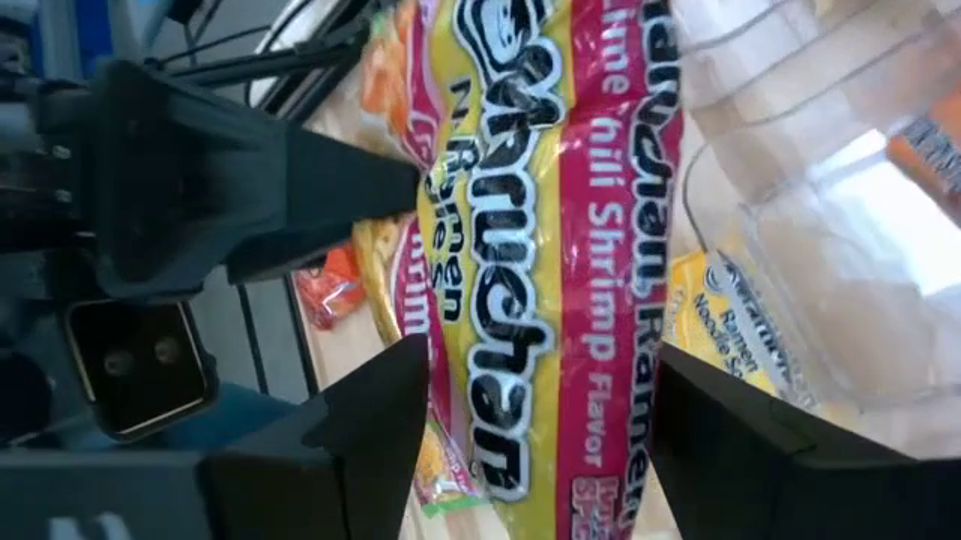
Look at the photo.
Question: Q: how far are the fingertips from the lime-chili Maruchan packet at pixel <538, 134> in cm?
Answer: 5.2 cm

